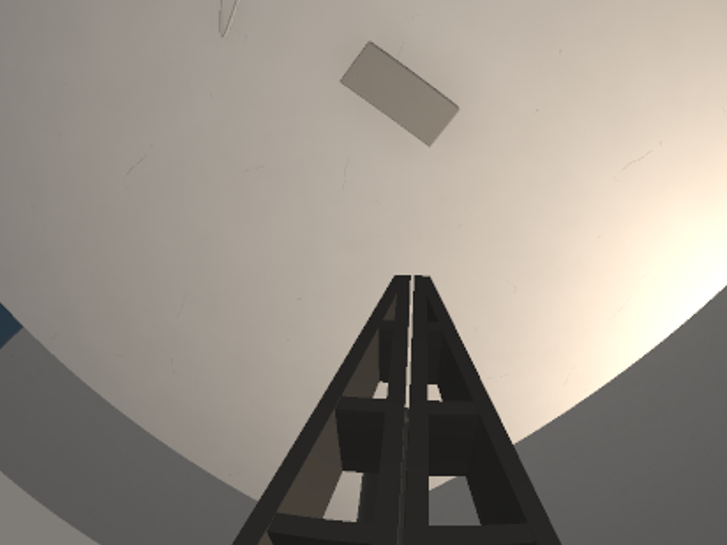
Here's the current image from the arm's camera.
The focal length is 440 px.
Question: Is the arm lined up on the block at pixel [399, 94], give or take 1 cm?
Answer: no

Question: How far forward along the gripper's pointing direction does the block at pixel [399, 94] sit relative to the gripper's fingertips?
Answer: The approach-axis offset between the TCP and the block at pixel [399, 94] is 26 cm.

Question: Required end-effector translation to the point at [722, 32]?
Answer: Relative to the gripper's fingertips, the point at [722, 32] is positioned 31 cm right, 11 cm up and 30 cm forward.

Question: Looking at this wrist-camera photo, should the end effector go up or down to be pointed right at the point at [133, 14]?
Answer: To aim directly at the point at [133, 14], the end effector must shift, in its own camera frame, up.

Question: What forward advance puts the fingertips level with the point at [133, 14]?
Answer: Projected onto the approach axis, the distance from the fingertips to the point at [133, 14] comes to 29 cm.

Question: How much approach distance remains between the fingertips and the point at [149, 152]?
Answer: In the pointing direction, the distance still to close between the jaws and the point at [149, 152] is 29 cm.

Question: Before grasping the point at [149, 152], does the gripper need to go left?
Answer: yes

